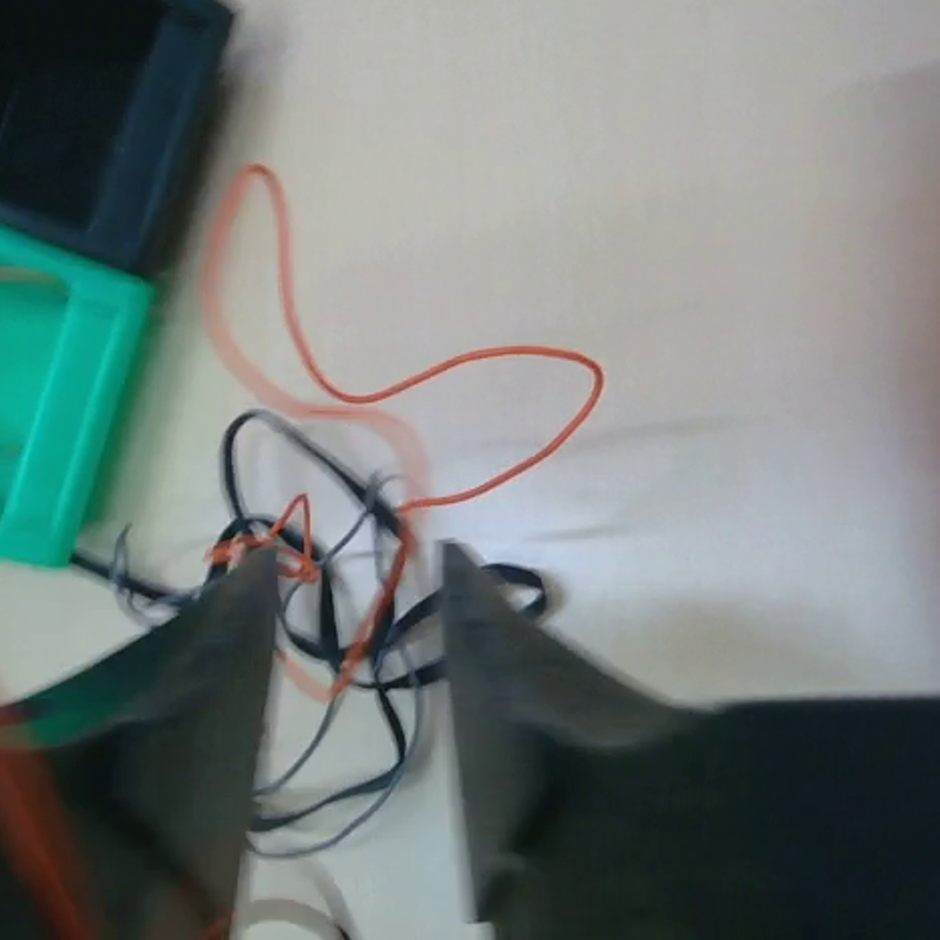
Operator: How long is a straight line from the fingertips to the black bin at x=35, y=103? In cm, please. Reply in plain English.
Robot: The straight-line distance between the gripper tips and the black bin at x=35, y=103 is 37.5 cm.
